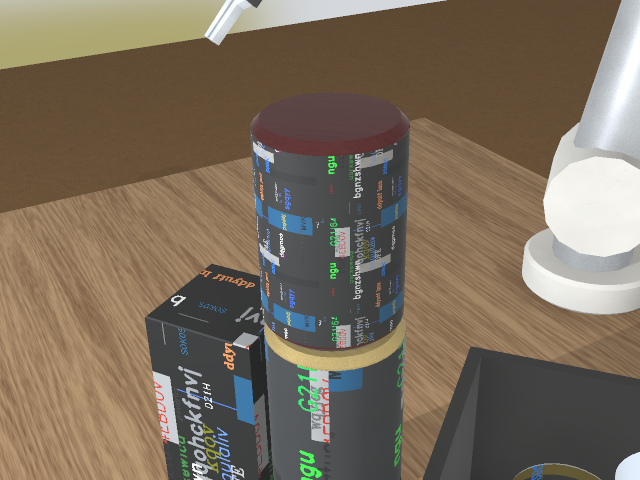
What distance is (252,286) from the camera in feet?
1.619

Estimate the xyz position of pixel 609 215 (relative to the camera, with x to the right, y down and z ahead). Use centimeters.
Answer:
(27.3, -2.3, 77.0)

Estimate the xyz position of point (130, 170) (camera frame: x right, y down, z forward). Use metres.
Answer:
(-0.742, -0.272, 3.201)

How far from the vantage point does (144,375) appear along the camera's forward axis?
0.744 m

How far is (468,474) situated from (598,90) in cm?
37.9

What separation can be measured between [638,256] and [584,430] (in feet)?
1.122

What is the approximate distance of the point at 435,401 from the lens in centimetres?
70.4

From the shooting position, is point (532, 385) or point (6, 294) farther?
point (6, 294)

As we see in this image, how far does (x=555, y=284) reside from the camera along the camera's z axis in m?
0.817

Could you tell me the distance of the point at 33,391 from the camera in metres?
0.727

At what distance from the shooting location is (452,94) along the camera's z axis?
12.874 ft

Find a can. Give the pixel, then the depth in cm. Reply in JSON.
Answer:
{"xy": [331, 217], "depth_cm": 36.2}

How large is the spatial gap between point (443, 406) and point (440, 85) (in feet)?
11.502

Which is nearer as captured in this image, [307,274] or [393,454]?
[307,274]

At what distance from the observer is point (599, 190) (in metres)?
0.762

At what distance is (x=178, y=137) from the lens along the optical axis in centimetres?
350.2

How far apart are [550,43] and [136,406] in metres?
4.422

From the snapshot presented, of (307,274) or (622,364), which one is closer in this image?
(307,274)
